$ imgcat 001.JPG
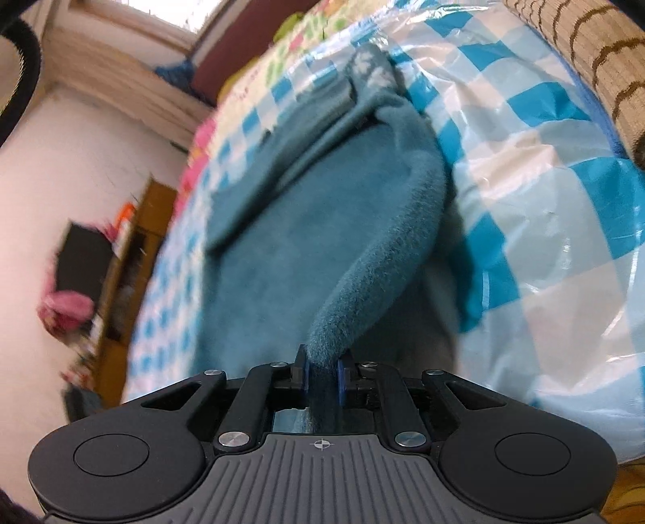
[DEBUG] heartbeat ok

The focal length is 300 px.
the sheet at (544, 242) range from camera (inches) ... 4.6
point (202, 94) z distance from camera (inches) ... 78.5
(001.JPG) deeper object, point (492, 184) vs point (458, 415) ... point (492, 184)
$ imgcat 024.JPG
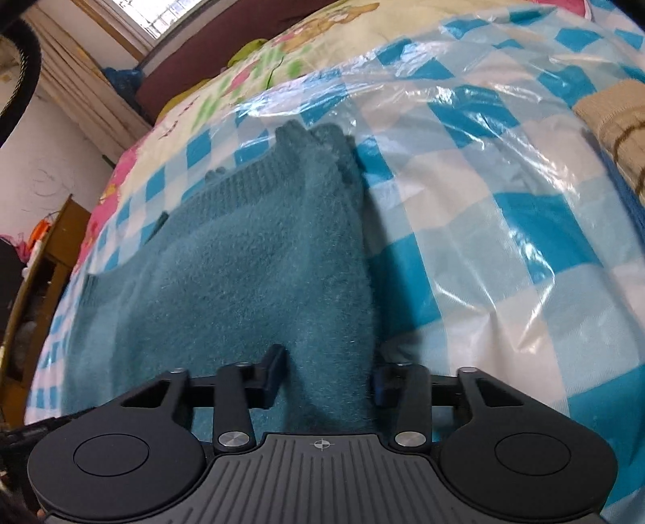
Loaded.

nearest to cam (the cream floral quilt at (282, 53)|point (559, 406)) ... point (559, 406)
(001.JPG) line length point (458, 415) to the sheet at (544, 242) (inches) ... 4.1
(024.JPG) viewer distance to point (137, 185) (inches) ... 24.5
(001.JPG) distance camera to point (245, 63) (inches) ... 69.5
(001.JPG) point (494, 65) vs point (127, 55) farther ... point (127, 55)
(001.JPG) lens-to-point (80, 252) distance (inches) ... 55.3
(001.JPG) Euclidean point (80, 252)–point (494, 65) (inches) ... 80.5
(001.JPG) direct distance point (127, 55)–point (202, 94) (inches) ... 33.5
